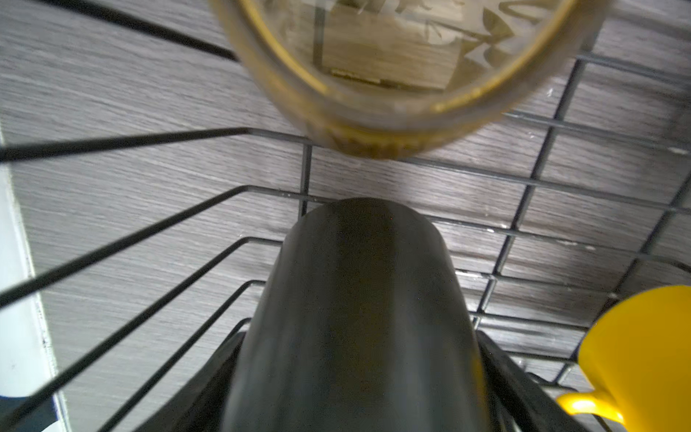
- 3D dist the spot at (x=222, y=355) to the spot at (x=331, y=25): 12.8 cm
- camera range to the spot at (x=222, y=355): 8.1 cm
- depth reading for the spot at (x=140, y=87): 11.8 cm
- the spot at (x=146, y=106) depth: 12.1 cm
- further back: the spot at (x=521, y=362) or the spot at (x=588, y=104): The spot at (x=521, y=362)
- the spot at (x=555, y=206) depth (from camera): 13.3 cm
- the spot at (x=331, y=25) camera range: 10.7 cm
